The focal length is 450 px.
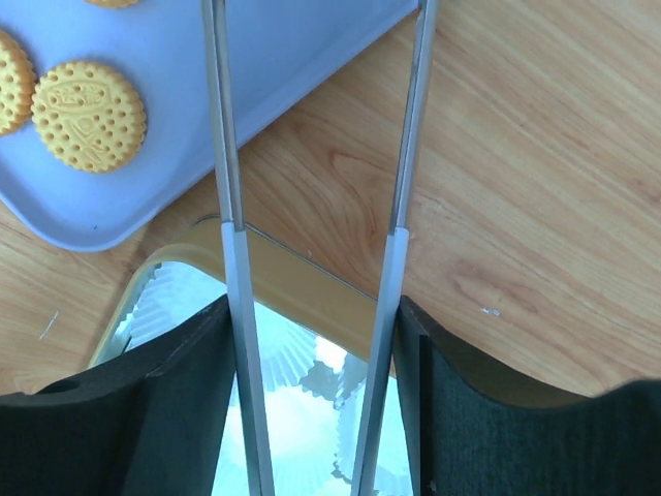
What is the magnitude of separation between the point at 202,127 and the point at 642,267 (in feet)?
0.717

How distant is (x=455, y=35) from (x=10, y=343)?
28.0 cm

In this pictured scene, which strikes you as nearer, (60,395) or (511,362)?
(60,395)

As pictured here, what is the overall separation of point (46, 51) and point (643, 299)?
302 millimetres

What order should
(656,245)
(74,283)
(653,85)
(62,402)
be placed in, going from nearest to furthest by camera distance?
1. (62,402)
2. (653,85)
3. (656,245)
4. (74,283)

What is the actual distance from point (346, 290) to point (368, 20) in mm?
120

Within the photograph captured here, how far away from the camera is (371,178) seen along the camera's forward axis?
20.6 centimetres

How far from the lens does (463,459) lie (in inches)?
2.73

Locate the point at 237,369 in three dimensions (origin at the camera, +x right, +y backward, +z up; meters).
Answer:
(-0.027, -0.130, -0.035)

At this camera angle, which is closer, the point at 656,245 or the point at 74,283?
the point at 656,245

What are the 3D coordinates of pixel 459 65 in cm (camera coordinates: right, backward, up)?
(5.5, -18.9, 7.8)

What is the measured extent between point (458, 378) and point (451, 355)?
0.54 inches

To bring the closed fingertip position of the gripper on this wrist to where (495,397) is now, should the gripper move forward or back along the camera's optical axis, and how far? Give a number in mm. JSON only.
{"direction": "back", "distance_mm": 84}

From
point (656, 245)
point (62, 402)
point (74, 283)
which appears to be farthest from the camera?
point (74, 283)

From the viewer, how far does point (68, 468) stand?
2.21 inches

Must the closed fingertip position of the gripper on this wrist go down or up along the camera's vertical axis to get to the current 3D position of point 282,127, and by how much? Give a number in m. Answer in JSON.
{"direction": "up", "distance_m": 0.073}

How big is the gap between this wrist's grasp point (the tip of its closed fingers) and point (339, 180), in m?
0.078

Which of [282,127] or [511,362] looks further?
[511,362]

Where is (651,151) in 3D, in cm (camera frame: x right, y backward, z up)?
(14.3, -19.5, 4.3)

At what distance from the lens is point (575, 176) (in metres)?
0.200

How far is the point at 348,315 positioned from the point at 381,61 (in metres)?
0.110

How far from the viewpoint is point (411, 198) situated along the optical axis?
18.7cm

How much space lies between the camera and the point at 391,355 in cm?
13.7

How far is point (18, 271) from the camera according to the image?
23.4 centimetres

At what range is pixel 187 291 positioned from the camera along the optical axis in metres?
0.202

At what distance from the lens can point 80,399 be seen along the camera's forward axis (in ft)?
0.199

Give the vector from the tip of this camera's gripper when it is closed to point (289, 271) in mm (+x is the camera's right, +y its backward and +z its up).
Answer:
(-13, -49, 8)
